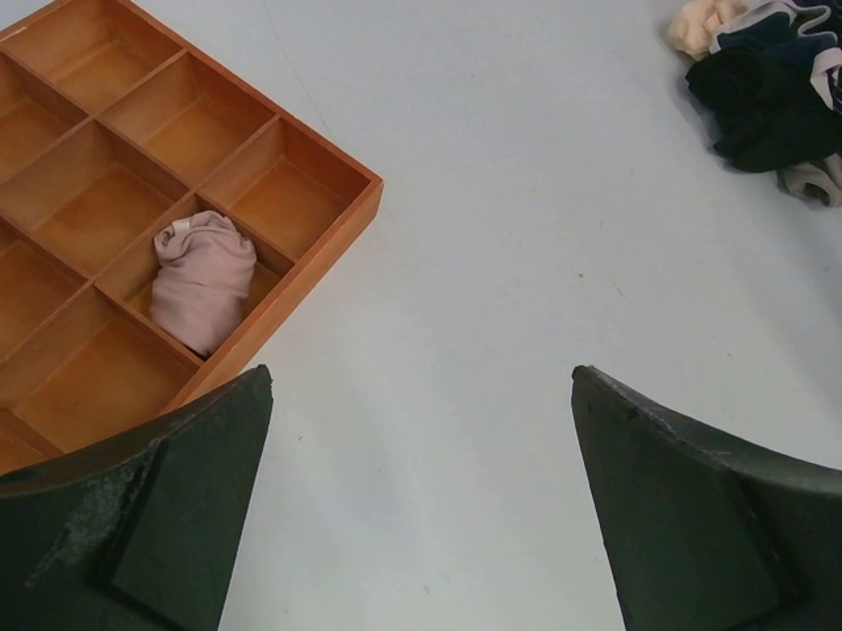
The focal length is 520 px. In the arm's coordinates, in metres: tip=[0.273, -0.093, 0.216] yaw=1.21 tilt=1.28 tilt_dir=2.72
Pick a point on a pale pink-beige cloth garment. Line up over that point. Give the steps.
Pale pink-beige cloth garment: at (200, 288)
Going straight down, the gripper lands at: (360, 466)
Gap right in the picture ~ -0.106 m
Gap up in the picture ~ 0.098 m
Picture right, in the arm's axes = (cos(yaw), sin(yaw)) = (cos(1.21), sin(1.21)) = (0.353, 0.936)
Picture up, in the arm's axes = (-sin(yaw), cos(yaw)) = (-0.936, 0.353)
Move = gap right * picture right + gap up * picture up = -0.106 * (0.353, 0.936) + 0.098 * (-0.936, 0.353) = (-0.129, -0.065) m
Goal = tip + move = (0.273, -0.093) + (-0.129, -0.065) = (0.144, -0.158) m
Distance to move = sqrt((-0.129)**2 + (-0.065)**2) = 0.144 m
Lined up to begin with (within 0.02 m)? 0.144 >= 0.02, so no
